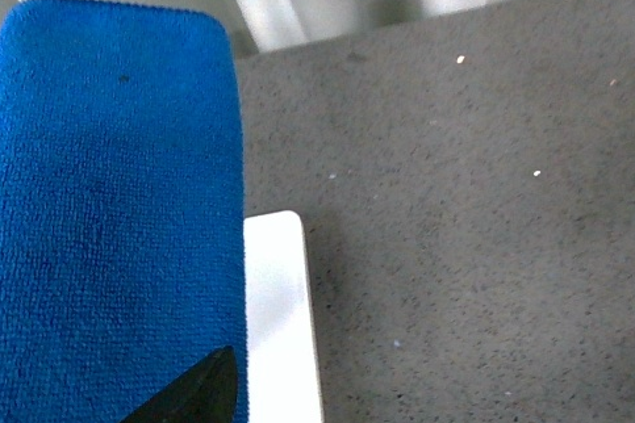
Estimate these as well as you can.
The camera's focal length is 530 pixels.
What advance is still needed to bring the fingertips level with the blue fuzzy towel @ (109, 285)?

~7.1 cm

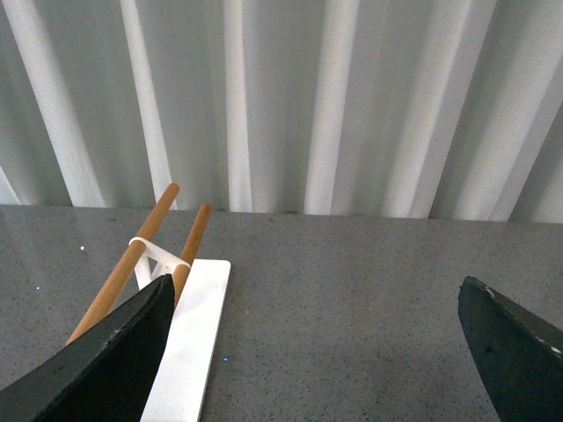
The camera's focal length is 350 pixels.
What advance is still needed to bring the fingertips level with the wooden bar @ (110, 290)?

~13.5 cm

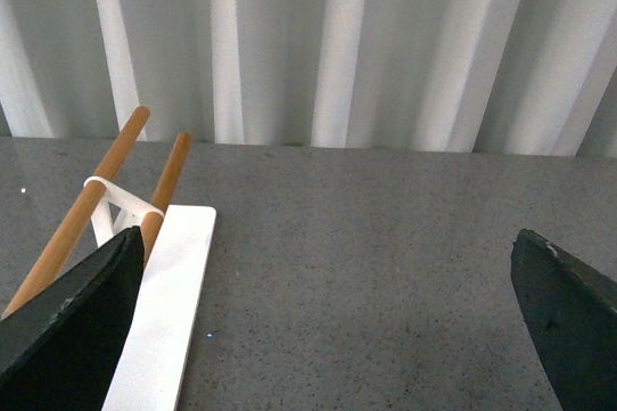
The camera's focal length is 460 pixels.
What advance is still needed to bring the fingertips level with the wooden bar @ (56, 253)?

~13.0 cm

